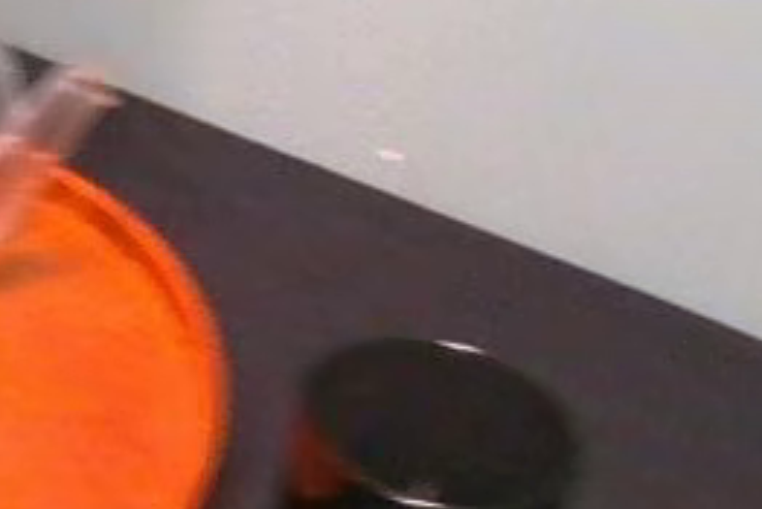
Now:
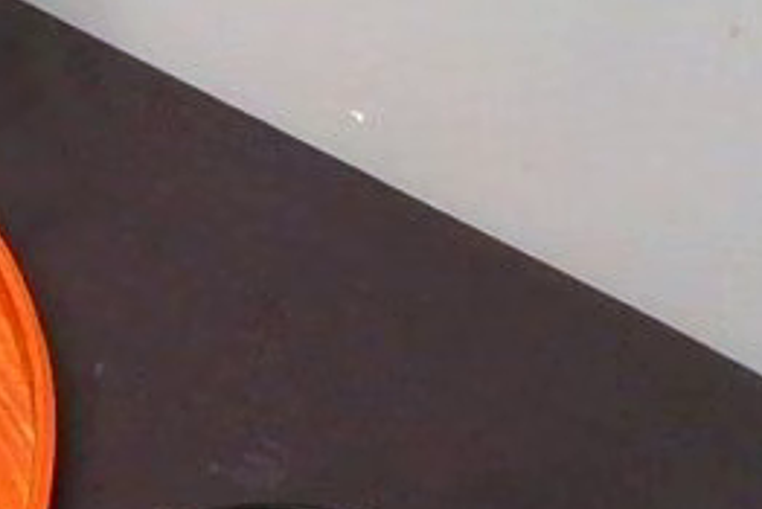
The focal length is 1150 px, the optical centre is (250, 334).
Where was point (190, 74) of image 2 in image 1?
[251, 134]
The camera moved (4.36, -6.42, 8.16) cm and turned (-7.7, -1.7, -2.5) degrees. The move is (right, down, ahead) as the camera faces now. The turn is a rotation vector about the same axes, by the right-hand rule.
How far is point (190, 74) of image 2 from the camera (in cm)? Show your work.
Same point in image 1: (251, 134)
Lens distortion: small
Without the rotation = (251, 134) rotated by (7.7, 1.7, 2.5) degrees = (298, -29)
Shift in x = 298 − 190 = 108 px
Pixels from centre = 298 − 250 = 48 px
Depth = (focal length × move right − pixels from centre × move ahead) ÷ shift = (1150 × 4.36 − 48 × 8.16) ÷ 108 = (5014 − 391.68) ÷ 108 = 4622.32 ÷ 108 = 42.8 cm
